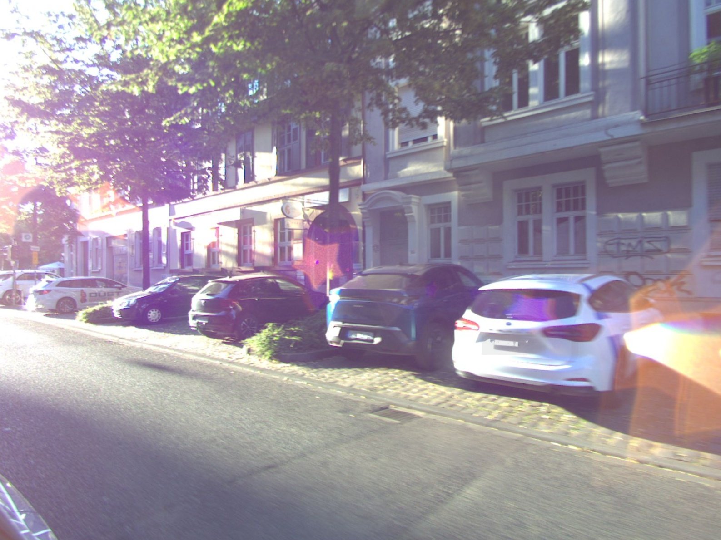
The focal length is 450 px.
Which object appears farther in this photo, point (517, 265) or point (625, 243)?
point (517, 265)

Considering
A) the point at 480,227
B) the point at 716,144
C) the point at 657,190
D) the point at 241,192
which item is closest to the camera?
the point at 716,144

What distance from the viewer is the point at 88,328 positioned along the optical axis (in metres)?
13.8

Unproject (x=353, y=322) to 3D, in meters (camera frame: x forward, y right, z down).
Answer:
(7.06, -0.11, 0.79)

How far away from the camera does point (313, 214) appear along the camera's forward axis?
17.3m

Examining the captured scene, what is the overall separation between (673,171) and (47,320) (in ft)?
65.5

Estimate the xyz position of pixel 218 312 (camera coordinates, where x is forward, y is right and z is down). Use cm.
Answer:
(1004, -314, 91)

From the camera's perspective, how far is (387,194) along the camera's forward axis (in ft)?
47.1

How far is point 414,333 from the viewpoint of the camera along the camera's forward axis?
21.6ft

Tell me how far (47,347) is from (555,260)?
1213 centimetres

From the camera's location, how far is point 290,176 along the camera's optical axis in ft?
59.7

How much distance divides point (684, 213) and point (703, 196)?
17.9 inches

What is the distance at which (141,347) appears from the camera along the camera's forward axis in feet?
34.0

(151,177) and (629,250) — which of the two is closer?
(629,250)

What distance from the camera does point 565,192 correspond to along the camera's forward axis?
11.5 m

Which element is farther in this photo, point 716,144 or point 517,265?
point 517,265

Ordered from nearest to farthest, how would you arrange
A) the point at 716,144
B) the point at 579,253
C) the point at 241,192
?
the point at 716,144 → the point at 579,253 → the point at 241,192

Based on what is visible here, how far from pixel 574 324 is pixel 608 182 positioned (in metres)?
7.44

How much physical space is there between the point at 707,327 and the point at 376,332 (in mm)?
7281

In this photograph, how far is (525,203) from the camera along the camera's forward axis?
12.1 meters

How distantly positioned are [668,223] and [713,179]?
3.82 feet

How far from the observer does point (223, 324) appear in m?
9.92

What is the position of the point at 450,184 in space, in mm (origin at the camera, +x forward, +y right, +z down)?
(13328, 2662, -2473)
